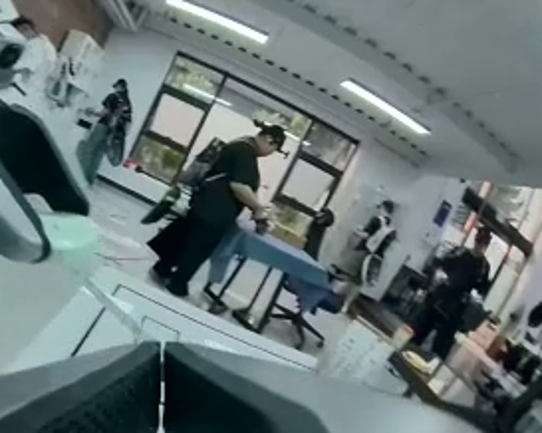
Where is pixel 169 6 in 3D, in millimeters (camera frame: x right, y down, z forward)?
(-1220, -2941, 3449)

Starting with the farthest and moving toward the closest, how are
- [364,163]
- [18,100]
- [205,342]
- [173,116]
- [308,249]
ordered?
[364,163] → [173,116] → [308,249] → [205,342] → [18,100]

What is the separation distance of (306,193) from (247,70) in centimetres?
218.0

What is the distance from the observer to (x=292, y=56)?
3887mm

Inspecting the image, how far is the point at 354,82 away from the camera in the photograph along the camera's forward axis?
3192mm

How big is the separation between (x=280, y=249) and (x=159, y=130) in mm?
3206

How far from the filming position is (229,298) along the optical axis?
8.978ft

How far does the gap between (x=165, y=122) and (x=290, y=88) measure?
202.4 centimetres

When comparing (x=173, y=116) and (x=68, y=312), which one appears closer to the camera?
(x=68, y=312)

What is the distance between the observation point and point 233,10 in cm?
316.7

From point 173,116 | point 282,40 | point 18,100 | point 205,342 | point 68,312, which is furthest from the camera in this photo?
point 173,116

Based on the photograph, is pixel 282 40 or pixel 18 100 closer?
pixel 18 100

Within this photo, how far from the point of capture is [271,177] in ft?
16.175

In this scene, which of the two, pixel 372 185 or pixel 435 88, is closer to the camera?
pixel 435 88

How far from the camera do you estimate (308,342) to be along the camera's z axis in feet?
9.300

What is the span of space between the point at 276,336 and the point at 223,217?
120.0 centimetres

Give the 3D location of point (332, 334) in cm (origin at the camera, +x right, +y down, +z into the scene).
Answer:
(72.0, 129.5, 338.9)

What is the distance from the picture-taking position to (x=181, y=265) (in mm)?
2178

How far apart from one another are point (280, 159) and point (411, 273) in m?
3.211

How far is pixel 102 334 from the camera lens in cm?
34.8

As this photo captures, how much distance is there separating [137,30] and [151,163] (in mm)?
2158

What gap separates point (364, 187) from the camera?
196.53 inches

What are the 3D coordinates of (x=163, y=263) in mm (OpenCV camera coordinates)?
(-870, 404, 2376)
